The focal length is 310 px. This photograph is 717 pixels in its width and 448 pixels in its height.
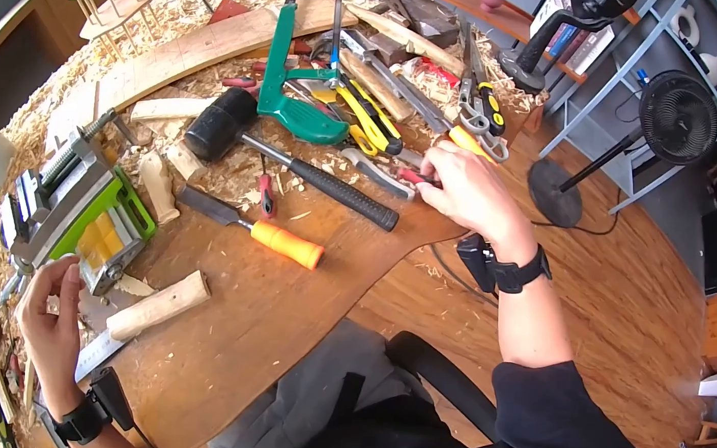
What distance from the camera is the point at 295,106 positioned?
34.3 centimetres

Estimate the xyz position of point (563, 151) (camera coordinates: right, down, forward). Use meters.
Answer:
(1.074, -0.403, 1.354)

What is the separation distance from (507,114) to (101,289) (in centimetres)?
62.2

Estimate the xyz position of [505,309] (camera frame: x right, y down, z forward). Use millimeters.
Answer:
(163, 91, 308)

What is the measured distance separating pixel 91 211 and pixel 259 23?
1.209 ft

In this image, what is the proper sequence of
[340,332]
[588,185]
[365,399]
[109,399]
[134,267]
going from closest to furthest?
1. [109,399]
2. [134,267]
3. [365,399]
4. [340,332]
5. [588,185]

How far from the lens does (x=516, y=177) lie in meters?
1.293

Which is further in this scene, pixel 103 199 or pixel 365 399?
pixel 365 399

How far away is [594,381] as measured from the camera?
977mm

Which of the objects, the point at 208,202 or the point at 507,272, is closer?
the point at 507,272

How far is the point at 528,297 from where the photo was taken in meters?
0.279

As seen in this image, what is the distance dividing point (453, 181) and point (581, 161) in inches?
66.91

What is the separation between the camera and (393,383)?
1.575 feet

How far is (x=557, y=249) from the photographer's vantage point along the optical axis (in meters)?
1.149

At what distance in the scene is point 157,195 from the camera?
0.312 metres

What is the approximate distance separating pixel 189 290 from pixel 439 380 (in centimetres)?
37.2

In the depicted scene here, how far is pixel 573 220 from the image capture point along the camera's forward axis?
1239 millimetres

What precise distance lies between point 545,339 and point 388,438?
0.726 ft

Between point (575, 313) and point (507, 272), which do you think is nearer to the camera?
point (507, 272)

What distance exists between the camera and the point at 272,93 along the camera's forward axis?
35.1 centimetres

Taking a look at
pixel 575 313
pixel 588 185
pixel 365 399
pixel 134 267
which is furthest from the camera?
pixel 588 185

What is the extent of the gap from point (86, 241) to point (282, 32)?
0.379 metres

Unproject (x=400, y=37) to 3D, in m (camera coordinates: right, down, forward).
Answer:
(0.064, -0.279, 0.402)
